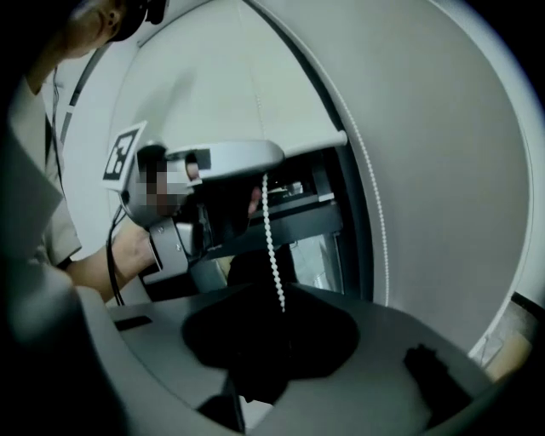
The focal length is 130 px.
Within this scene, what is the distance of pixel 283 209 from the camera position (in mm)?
290

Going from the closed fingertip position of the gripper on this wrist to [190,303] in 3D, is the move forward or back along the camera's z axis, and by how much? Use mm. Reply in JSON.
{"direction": "back", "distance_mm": 56}

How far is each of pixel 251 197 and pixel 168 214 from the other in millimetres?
91

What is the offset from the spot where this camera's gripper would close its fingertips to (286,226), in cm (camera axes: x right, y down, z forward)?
(3.6, -3.2, 19.1)

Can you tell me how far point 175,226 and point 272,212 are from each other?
0.212 m

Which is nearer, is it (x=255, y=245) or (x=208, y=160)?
(x=208, y=160)

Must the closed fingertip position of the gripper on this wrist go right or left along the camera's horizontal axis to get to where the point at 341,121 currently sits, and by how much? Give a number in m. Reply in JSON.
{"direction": "right", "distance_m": 0.135}

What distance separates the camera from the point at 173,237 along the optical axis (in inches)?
3.96

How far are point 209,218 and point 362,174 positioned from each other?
0.257 meters

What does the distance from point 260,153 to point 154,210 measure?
0.106 metres

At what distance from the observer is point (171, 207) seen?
0.097 m

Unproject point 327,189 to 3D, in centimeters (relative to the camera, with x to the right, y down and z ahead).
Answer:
(11.3, -6.1, 25.9)

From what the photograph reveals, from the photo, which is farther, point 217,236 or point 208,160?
point 217,236

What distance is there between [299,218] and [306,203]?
0.125 ft

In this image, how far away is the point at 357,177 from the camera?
21.2 cm

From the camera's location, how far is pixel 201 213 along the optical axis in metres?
0.140

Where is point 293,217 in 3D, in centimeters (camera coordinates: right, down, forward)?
(4.4, -0.1, 29.2)

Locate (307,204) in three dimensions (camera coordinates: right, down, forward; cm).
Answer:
(7.6, -3.0, 28.3)

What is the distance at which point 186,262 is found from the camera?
105mm

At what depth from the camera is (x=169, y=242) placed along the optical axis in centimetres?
10.0

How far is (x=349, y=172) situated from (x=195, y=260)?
275 mm

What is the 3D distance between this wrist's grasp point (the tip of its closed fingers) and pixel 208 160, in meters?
0.111

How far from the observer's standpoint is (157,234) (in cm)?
9.6

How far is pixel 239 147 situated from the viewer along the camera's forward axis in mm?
97

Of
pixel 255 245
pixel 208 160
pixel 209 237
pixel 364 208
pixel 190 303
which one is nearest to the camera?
pixel 190 303

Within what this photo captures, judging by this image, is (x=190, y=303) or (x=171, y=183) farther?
(x=171, y=183)

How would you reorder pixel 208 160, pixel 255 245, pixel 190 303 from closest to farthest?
pixel 190 303
pixel 208 160
pixel 255 245
